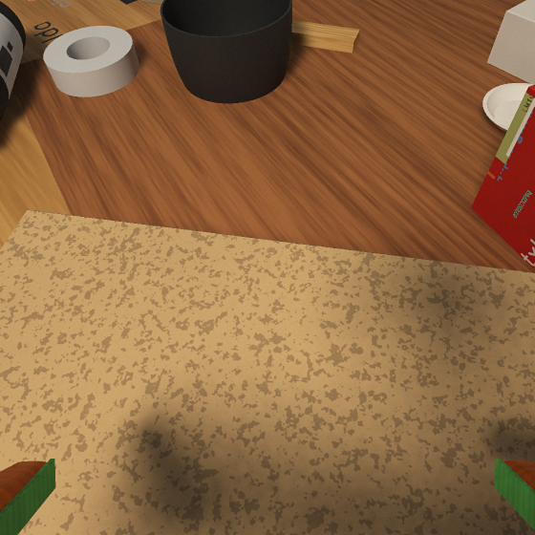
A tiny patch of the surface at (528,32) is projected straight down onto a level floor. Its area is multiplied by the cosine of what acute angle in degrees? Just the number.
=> 90
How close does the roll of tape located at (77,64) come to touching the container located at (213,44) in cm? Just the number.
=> 3.1
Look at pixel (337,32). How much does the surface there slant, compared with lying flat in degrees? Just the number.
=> 0
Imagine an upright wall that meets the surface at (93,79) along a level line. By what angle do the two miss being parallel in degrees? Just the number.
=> 0
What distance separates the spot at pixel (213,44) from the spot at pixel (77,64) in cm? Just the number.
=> 11.0
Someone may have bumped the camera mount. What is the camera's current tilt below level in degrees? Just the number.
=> 55
